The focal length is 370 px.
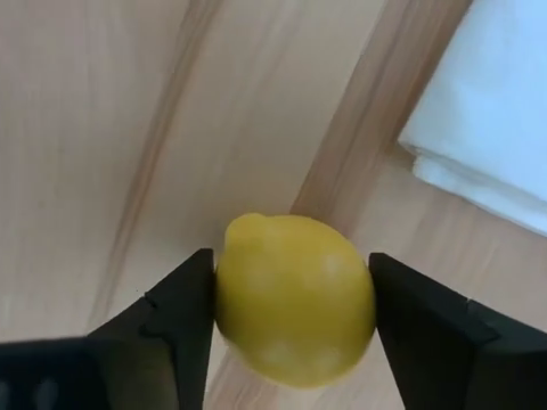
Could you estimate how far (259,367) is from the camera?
90 mm

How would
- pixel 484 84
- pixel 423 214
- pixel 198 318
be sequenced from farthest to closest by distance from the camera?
pixel 423 214, pixel 484 84, pixel 198 318

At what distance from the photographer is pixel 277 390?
0.144m

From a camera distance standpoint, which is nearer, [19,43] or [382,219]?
[19,43]

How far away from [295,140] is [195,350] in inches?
2.49

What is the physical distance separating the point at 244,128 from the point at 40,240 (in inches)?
2.59

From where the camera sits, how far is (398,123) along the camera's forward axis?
11.4cm

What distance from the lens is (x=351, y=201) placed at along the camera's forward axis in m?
0.121

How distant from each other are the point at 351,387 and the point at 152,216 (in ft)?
0.361

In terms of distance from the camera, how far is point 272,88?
0.102 m

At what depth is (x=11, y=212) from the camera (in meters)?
0.098

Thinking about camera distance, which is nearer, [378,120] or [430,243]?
[378,120]

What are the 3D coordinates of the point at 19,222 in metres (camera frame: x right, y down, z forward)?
(-0.070, 0.005, 0.099)

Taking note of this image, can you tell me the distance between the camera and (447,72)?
103 millimetres

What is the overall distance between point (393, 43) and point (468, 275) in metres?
0.093

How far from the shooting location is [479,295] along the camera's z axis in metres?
0.150

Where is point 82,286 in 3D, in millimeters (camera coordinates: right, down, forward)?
(-58, 25, 110)

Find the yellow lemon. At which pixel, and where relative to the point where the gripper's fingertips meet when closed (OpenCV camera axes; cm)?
[294, 298], offset (-0.4, 0.1, -2.5)
